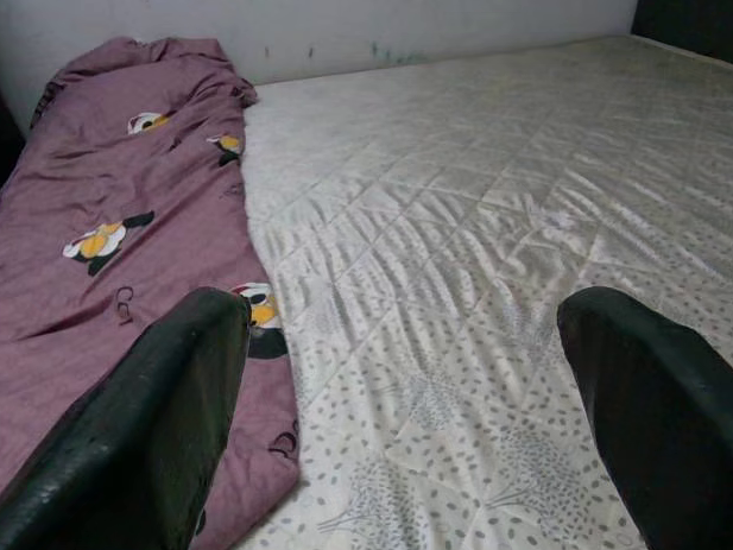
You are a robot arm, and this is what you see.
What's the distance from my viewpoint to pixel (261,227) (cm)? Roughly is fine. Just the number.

75

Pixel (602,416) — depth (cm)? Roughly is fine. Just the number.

9

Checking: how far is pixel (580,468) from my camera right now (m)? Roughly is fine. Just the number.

0.42

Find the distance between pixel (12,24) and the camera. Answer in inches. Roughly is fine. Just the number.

43

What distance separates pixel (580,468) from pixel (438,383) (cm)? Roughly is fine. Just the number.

15

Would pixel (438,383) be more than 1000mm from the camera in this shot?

No

